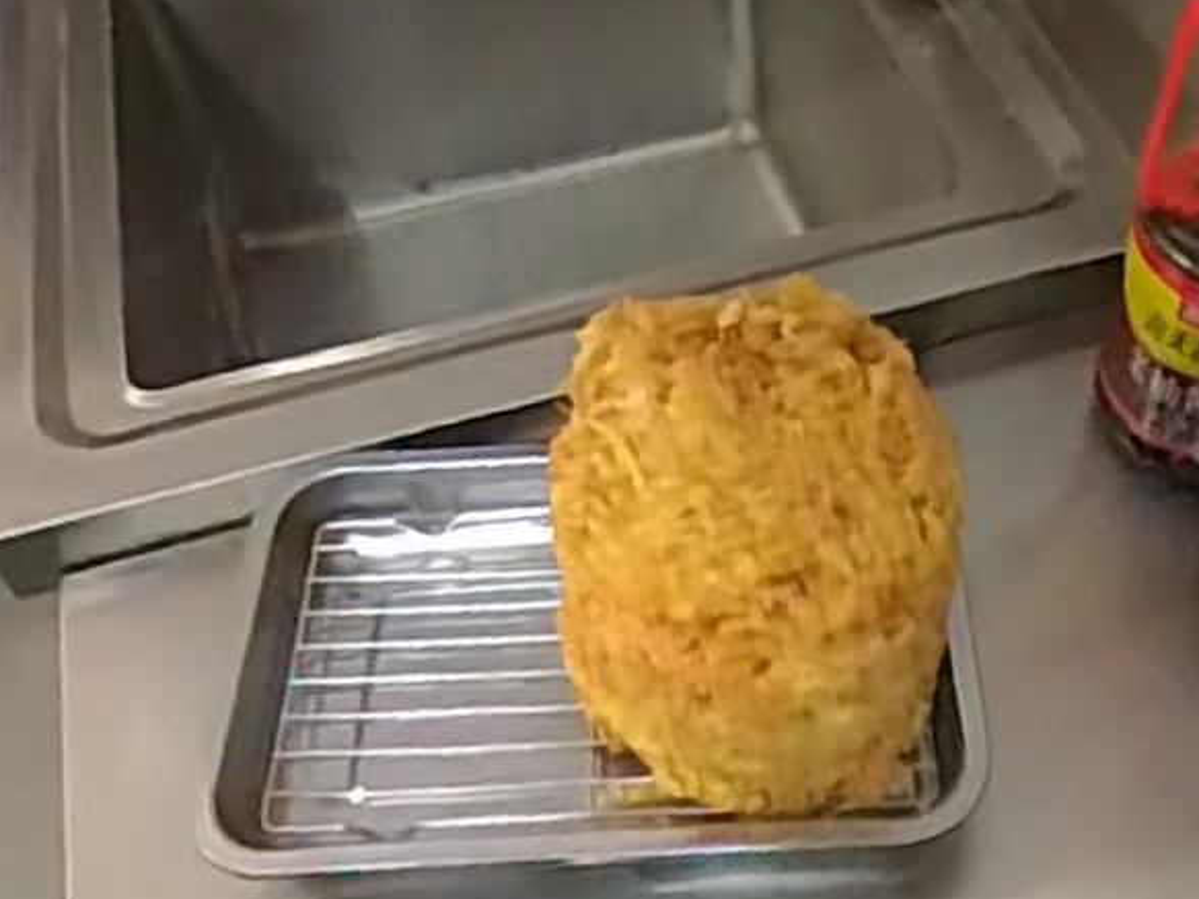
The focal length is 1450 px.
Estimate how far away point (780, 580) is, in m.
0.48
